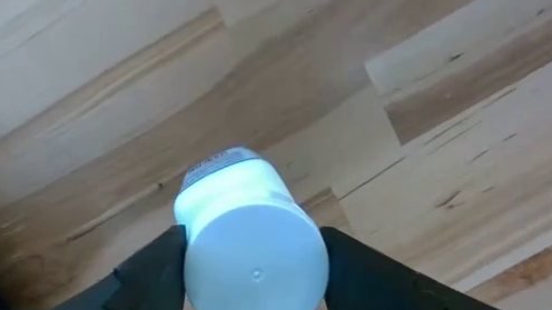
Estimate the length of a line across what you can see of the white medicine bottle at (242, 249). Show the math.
True size ≈ 3.7 cm
Opposite edges: (186, 291), (301, 208)
Size in pixels = √((301 - 186)² + (291 - 208)²) = 142 px
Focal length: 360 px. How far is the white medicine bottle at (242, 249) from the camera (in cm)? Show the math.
Depth = focal length · true size / size in pixels = 360 · 3.7 / 142 = 9.4 cm
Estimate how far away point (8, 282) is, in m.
0.181
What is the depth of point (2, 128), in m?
0.167
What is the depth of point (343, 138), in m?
0.175
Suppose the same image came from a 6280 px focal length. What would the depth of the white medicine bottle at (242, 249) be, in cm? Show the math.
Depth = focal length · true size / size in pixels = 6280 · 3.7 / 142 = 163.6 cm
